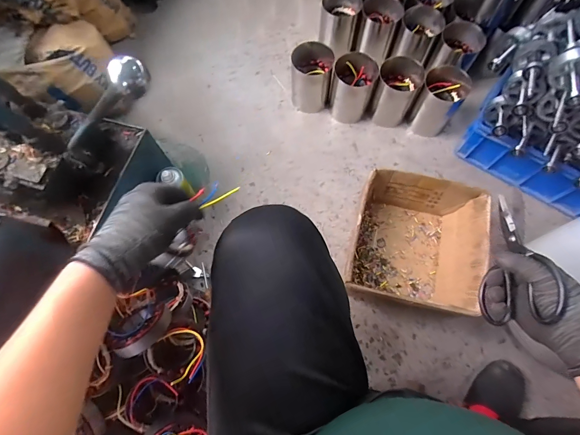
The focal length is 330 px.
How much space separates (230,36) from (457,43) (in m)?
0.729

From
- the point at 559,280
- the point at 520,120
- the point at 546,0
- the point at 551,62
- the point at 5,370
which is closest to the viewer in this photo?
the point at 5,370

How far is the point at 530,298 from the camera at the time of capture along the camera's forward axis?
0.403 m

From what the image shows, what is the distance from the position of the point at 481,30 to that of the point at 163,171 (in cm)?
95.5

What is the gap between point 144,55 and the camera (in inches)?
42.34

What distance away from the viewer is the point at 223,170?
951mm

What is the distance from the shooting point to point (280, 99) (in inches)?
41.60

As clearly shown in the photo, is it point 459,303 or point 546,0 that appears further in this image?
point 546,0

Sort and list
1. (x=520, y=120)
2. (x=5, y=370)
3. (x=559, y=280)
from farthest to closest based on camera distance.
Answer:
(x=520, y=120) > (x=559, y=280) > (x=5, y=370)

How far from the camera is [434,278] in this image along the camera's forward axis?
0.828 metres

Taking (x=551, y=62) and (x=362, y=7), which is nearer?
(x=551, y=62)

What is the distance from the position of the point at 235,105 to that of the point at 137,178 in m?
0.463

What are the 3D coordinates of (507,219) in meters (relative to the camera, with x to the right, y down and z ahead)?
(0.316, 0.003, 0.472)

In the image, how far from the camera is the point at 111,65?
8.87 inches

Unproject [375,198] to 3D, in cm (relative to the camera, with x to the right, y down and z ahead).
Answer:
(23.1, -5.3, 87.8)

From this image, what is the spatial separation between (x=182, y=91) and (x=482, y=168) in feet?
3.044

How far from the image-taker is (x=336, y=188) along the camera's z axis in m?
0.935

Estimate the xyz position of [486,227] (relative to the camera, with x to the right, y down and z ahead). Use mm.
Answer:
(439, 21, 727)

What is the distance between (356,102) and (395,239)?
1.310 ft

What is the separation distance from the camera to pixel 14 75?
81.8 centimetres

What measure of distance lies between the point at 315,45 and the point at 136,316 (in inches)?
33.08

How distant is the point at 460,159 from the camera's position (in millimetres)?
931
